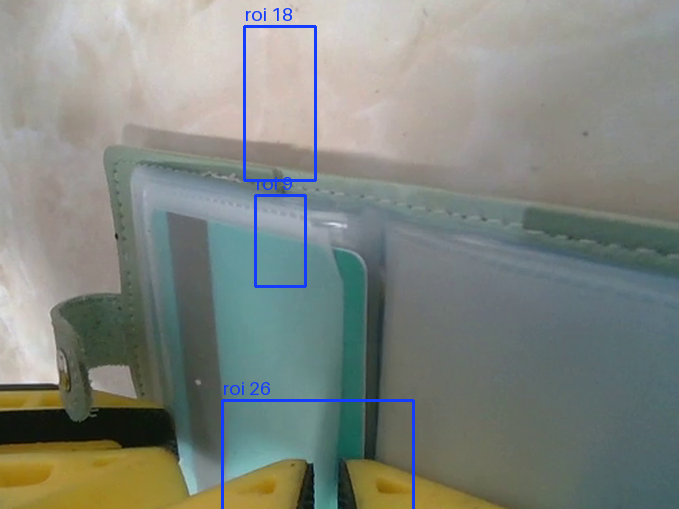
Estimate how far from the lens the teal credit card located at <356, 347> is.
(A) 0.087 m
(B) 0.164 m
A

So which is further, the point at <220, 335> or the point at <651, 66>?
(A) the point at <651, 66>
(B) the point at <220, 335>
B

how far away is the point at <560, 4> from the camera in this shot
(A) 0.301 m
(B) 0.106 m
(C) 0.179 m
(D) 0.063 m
D

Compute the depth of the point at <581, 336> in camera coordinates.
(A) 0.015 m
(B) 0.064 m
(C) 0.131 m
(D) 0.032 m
B

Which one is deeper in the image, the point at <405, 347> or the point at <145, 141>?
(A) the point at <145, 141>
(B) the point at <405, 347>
A

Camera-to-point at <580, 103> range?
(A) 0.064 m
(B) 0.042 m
A

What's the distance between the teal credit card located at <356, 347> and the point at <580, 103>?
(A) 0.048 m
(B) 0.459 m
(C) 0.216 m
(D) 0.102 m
A

